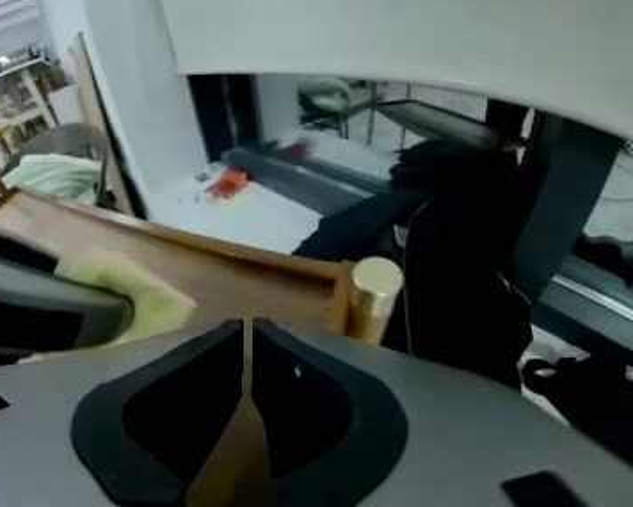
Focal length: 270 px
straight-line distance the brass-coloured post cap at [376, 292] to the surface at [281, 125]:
1046 mm
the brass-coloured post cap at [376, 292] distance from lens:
136 mm
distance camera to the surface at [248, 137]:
910 mm
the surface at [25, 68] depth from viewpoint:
721 mm
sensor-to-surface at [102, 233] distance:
231 mm
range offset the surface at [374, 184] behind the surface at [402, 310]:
285 mm
